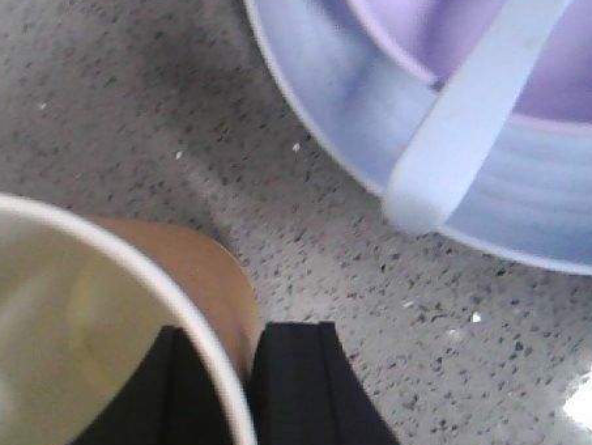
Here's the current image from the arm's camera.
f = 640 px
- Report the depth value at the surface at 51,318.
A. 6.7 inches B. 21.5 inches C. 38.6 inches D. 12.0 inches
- A.
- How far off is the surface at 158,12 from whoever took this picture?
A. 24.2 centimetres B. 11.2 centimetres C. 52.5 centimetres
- A.
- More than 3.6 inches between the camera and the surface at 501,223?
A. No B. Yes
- B.
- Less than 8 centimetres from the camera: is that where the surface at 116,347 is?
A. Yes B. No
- B.
